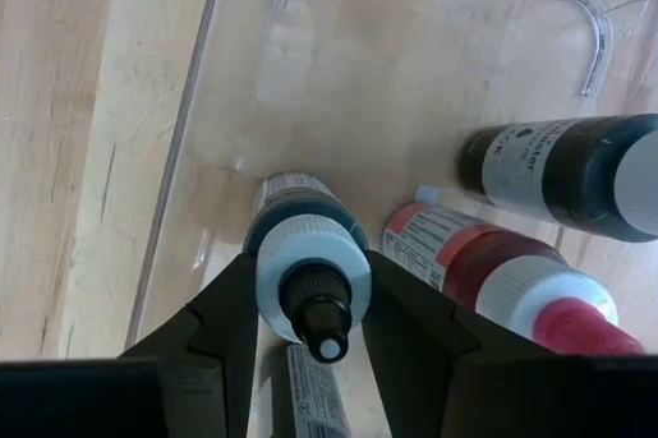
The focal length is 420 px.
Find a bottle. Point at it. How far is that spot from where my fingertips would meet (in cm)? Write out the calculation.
Where the fingertips would meet: at (318, 274), depth: about 10.9 cm
Bottle: at (590, 174), depth: about 11.2 cm
Ahead = object depth - fingertip depth = 11.2 - 10.9 = 0.3 cm
Right of the fingertips: about 7.5 cm
Down from the fingertips: about -2.7 cm
Distance = sqrt(ahead^2 + right^2 + down^2) = sqrt(0.3^2 + 7.5^2 + (-2.7)^2) = 8.0 cm
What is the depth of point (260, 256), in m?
0.10
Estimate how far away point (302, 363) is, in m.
0.17
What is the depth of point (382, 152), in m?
0.19
